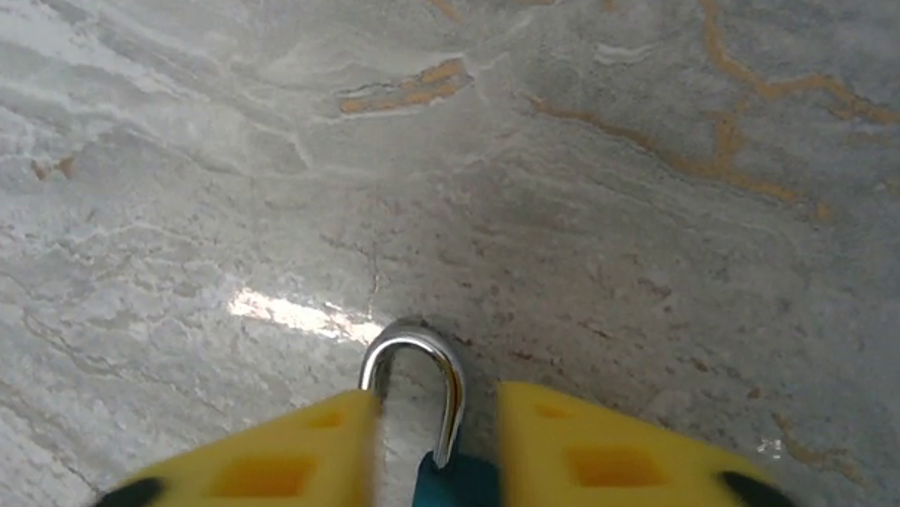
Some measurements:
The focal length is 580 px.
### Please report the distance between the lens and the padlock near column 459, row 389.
approximately 10.4 centimeters

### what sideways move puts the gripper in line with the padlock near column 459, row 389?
right: 0.4 centimeters

